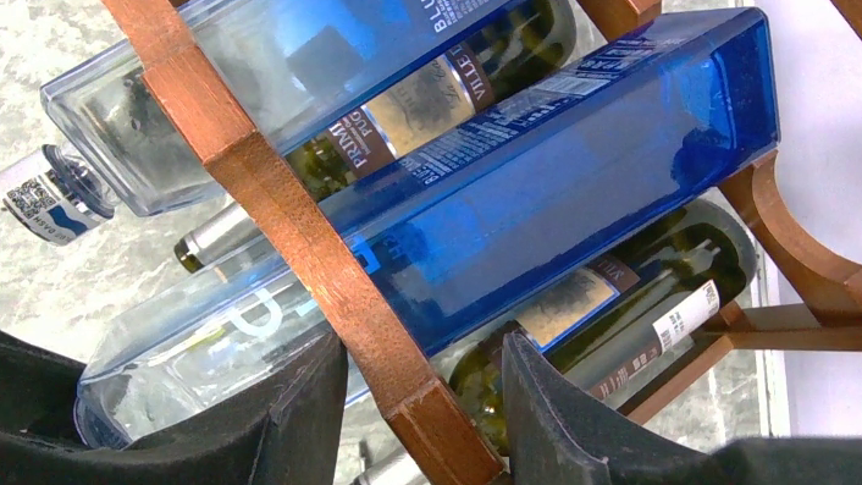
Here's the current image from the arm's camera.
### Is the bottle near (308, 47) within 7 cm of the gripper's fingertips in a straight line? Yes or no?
no

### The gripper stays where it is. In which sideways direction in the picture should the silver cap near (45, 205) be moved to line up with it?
right

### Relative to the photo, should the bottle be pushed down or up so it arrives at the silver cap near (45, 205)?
down

